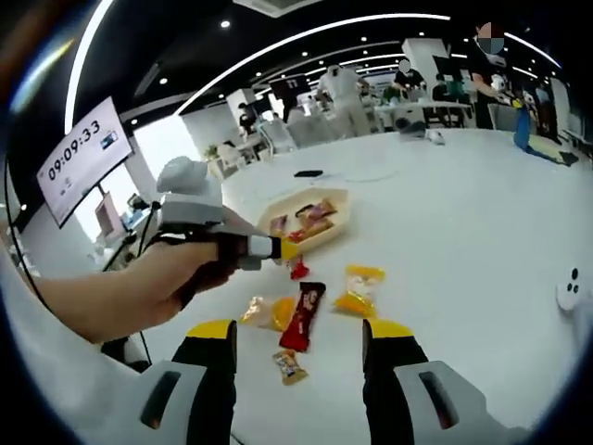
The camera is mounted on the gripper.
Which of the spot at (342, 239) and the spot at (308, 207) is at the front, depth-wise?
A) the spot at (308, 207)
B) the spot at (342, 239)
B) the spot at (342, 239)

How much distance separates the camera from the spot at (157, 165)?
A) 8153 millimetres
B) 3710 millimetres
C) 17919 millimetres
B) 3710 millimetres

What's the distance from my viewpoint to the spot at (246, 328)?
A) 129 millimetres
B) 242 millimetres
B) 242 millimetres

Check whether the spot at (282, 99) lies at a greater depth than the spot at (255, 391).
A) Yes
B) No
A) Yes

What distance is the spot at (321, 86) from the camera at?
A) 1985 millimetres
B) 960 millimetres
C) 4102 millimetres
A) 1985 millimetres

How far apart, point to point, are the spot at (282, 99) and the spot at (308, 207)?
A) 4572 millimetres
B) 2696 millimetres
B) 2696 millimetres

